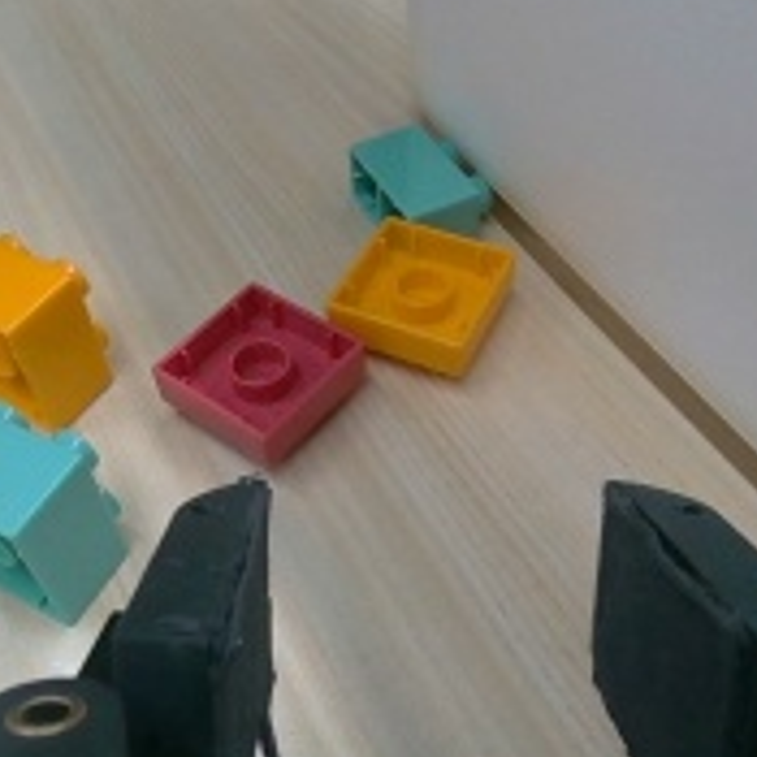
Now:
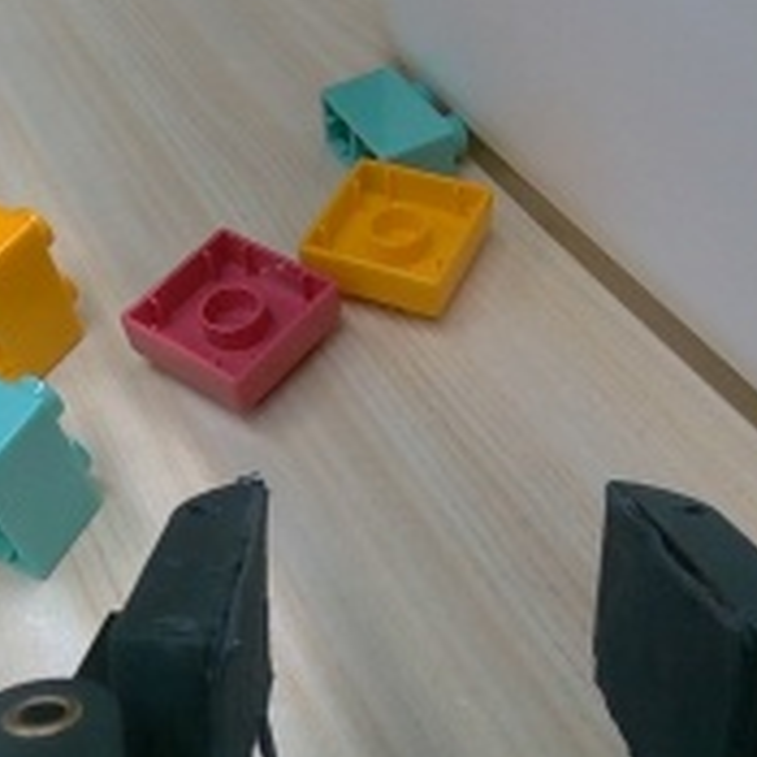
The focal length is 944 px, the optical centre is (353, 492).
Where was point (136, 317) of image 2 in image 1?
[167, 369]
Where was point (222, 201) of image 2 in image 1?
[252, 252]
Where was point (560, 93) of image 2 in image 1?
[585, 167]
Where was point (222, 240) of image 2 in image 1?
[252, 294]
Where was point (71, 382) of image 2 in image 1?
[100, 427]
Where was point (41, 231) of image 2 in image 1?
[77, 282]
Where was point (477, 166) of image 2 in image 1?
[500, 226]
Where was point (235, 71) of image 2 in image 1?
[264, 119]
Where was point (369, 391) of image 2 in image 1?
[391, 448]
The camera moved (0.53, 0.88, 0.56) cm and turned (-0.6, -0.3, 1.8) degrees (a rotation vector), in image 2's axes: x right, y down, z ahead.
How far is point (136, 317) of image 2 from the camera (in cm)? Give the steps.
In image 1: (167, 369)
Lens distortion: small
With the camera's turn undone = (167, 369) rotated by (0.6, 0.3, -1.8) degrees = (168, 365)
Parallax in y = 365 - 317 = 48 px
Pixels from centre = 365 - 492 = -127 px
Depth = (focal length * move down - pixels from centre * move ahead) / parallax = (944 * 0.88 - (-127) * 0.56) / 48 = (830.72 - (-71.12)) / 48 = 901.84 / 48 = 18.8 cm
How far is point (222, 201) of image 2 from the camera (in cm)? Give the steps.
In image 1: (252, 252)
Lens distortion: small
With the camera's turn undone = (252, 252) rotated by (0.6, 0.3, -1.8) degrees = (249, 245)
Parallax in y = 245 - 201 = 44 px
Pixels from centre = 245 - 492 = -247 px
Depth = (focal length * move down - pixels from centre * move ahead) / parallax = (944 * 0.88 - (-247) * 0.56) / 44 = (830.72 - (-138.32)) / 44 = 969.04 / 44 = 22.0 cm
